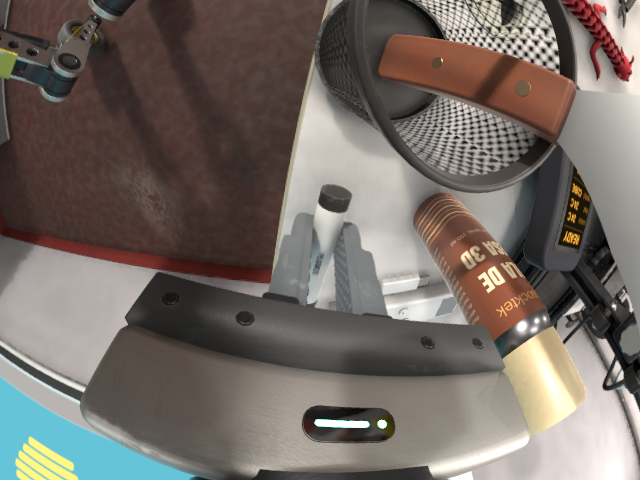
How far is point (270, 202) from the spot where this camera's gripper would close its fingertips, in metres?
0.898

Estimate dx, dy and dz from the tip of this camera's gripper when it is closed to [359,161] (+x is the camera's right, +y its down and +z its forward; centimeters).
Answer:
(2.4, -4.7, 0.6)

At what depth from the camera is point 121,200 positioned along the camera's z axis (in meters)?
0.896

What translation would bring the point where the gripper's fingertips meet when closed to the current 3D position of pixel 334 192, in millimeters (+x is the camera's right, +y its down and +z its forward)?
(5, -20, -23)

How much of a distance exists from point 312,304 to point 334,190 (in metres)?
0.088

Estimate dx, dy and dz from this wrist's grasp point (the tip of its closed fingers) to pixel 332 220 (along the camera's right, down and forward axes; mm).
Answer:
(4, -5, -20)

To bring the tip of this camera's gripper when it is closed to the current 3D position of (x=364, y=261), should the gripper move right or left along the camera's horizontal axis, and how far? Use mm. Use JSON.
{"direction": "right", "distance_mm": 18}

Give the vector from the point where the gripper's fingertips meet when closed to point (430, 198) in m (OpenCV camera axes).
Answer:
(0.082, -0.027, 0.024)

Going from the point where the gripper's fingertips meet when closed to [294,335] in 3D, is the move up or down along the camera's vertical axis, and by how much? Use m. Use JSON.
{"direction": "down", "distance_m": 0.028}

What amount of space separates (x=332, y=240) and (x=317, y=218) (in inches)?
0.62

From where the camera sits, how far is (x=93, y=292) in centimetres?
83.0

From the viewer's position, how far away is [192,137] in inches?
31.28

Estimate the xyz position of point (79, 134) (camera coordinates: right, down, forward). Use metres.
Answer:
(-1.054, -0.462, 0.655)

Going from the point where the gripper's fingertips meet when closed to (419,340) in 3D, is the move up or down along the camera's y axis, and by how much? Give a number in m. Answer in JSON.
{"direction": "down", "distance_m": 0.034}

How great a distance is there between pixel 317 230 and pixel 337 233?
0.45 inches

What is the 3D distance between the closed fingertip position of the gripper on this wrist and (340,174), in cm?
4.2

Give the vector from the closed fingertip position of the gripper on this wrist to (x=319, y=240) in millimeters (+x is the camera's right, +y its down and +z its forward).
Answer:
(-3, 5, -11)

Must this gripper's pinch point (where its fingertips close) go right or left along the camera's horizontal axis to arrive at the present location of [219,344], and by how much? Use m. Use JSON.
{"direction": "left", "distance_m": 0.025}

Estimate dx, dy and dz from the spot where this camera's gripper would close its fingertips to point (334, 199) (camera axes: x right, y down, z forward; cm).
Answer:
(0.5, -1.5, -2.8)

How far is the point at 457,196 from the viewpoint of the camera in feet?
0.599
